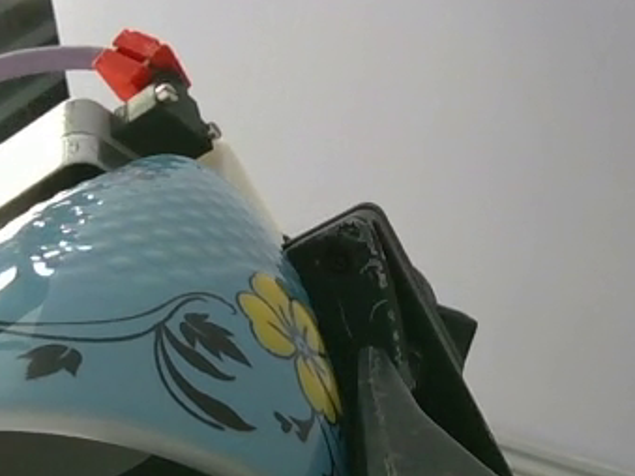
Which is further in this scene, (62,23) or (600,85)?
(62,23)

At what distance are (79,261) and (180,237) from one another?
0.018 m

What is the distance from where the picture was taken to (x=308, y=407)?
105mm

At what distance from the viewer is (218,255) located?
117 mm

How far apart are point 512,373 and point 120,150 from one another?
0.640 meters

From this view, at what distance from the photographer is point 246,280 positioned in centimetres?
11.6

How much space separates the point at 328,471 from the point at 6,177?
133 mm

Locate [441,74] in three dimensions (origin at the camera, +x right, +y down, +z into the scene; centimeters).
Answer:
(10.0, -13.2, 59.4)

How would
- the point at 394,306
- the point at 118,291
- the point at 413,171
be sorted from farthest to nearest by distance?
1. the point at 413,171
2. the point at 394,306
3. the point at 118,291

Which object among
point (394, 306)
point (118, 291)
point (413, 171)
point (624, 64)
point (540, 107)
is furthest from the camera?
point (413, 171)

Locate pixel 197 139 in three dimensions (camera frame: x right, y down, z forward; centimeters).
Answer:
(-3.3, -2.7, 20.9)

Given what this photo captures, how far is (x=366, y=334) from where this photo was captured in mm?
161

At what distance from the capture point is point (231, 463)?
8.5 centimetres

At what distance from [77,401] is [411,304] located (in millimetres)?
105

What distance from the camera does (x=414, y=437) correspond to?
9.3cm

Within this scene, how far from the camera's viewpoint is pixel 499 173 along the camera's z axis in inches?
24.62

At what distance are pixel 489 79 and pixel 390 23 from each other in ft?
0.296

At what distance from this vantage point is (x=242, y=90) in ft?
2.246

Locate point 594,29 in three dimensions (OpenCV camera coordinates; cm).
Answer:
(20.0, -15.0, 52.5)

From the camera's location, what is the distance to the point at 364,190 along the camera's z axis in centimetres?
69.4

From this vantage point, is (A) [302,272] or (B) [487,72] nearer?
(A) [302,272]

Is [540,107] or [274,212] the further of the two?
[274,212]

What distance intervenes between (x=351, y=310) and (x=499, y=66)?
454 mm
